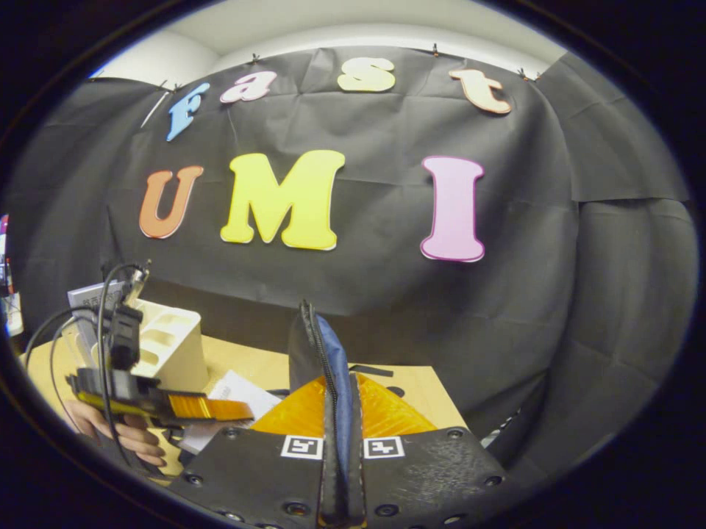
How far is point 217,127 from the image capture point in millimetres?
661

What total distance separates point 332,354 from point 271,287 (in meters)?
0.541

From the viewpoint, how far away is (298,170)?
2.054 feet

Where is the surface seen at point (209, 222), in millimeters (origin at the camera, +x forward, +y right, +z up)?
(655, -444, 161)

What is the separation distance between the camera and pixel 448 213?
0.562 meters

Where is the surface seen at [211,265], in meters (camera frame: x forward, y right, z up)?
(0.651, -0.431, 0.006)

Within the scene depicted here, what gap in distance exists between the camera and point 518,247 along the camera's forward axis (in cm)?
54.3

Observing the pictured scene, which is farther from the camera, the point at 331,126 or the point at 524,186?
the point at 331,126

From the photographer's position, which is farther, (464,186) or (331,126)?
(331,126)

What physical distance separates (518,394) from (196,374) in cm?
94.9

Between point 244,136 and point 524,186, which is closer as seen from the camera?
point 524,186

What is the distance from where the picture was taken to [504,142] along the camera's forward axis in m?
0.533

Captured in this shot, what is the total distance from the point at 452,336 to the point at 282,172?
2.332 feet

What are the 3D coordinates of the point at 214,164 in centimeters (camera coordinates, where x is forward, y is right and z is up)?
(66.0, -45.9, 40.6)

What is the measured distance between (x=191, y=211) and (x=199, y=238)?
119mm

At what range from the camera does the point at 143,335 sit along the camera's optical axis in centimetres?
31.6

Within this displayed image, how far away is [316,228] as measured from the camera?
2.040 feet

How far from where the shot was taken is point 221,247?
2.135ft

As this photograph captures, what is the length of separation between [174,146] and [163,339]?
0.869 meters

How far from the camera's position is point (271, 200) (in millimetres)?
637

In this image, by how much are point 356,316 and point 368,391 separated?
20.25 inches
